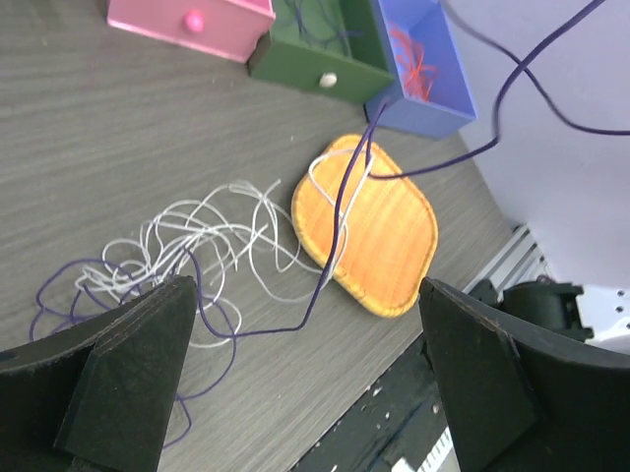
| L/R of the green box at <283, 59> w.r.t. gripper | left |
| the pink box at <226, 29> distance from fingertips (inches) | 14.1 |
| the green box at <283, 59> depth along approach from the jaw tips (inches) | 13.8 |
